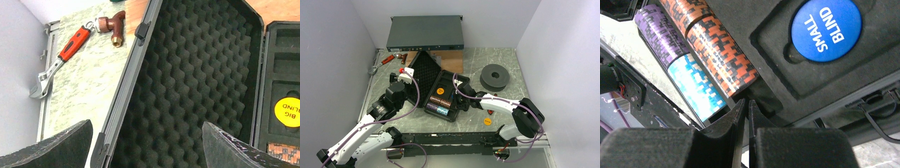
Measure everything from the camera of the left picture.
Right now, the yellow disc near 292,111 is 28.4 centimeters from the gripper tips.
